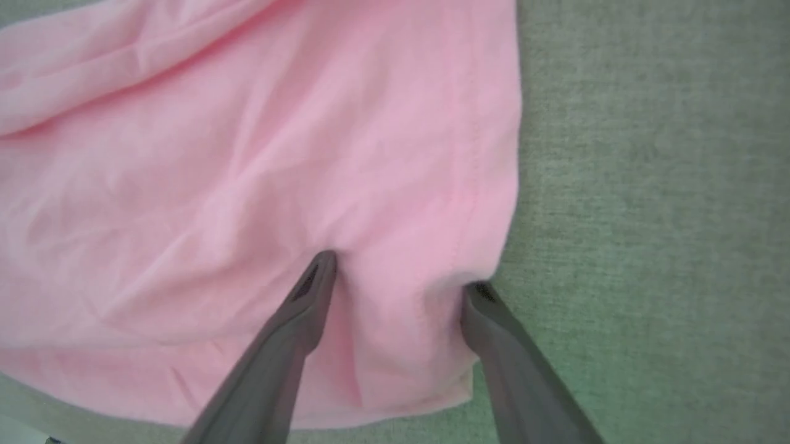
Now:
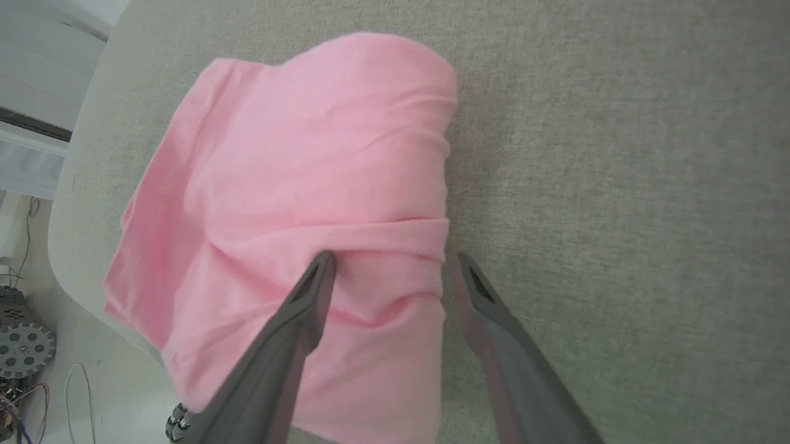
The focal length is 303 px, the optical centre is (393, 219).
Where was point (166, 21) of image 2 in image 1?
out of view
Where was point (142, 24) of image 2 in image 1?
out of view
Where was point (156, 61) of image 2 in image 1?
out of view
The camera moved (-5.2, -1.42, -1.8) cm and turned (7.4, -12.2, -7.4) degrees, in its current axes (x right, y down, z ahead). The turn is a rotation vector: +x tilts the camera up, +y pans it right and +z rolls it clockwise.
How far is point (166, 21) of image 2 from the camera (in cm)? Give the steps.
Match in image 1: out of view, so can't triangulate
Estimated depth ≈ 32.6 cm
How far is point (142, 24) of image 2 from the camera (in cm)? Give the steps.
Match in image 1: out of view, so can't triangulate
Estimated depth ≈ 36.6 cm
